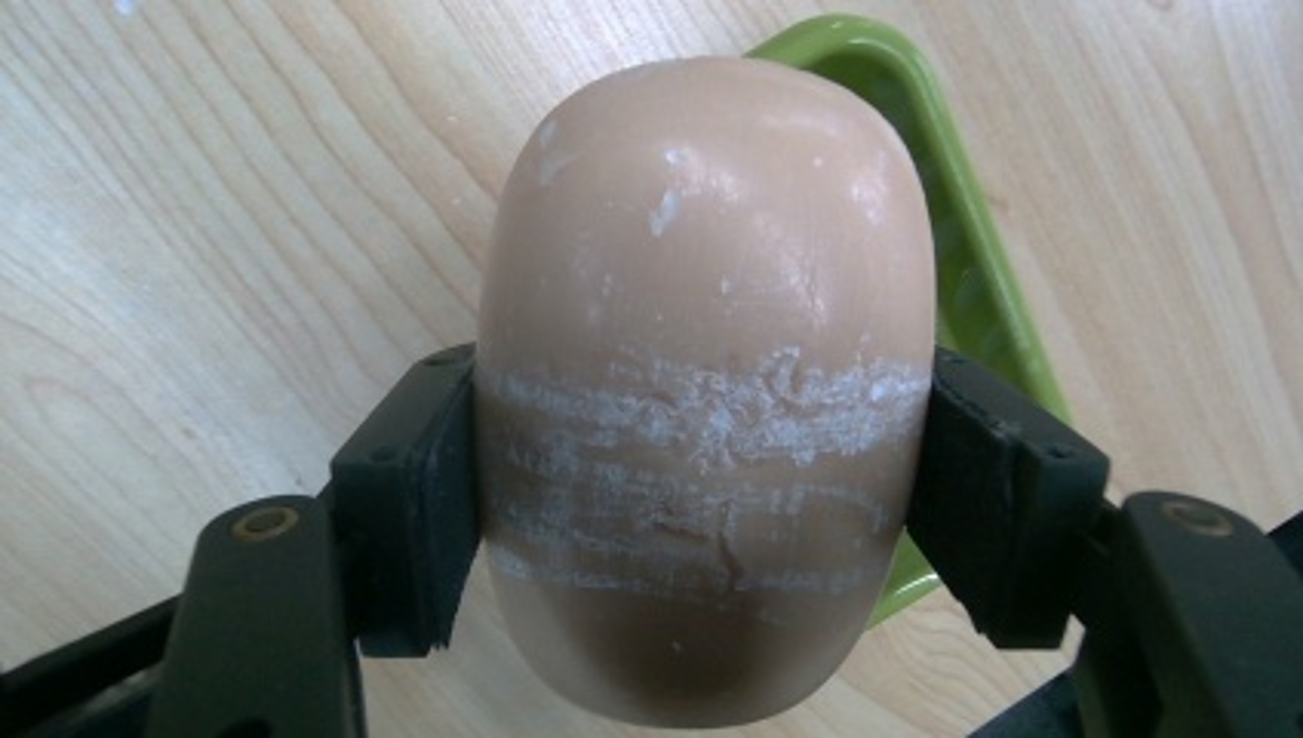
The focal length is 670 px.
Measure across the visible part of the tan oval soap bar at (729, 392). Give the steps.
Real size ≈ 5.4 cm
Edges: (477, 392), (926, 392)
Apparent size = 926 - 477 = 449 px
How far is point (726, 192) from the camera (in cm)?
6.7
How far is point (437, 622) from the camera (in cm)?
7.2
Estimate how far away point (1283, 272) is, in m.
0.195
